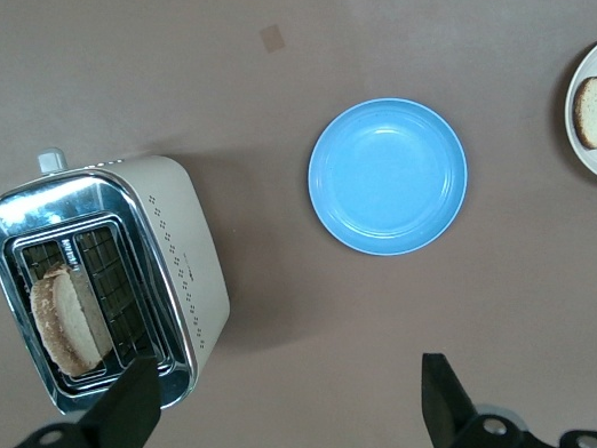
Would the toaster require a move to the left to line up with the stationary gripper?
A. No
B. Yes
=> A
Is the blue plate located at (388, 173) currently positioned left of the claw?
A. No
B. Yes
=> A
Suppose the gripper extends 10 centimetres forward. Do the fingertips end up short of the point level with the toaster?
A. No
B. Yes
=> B
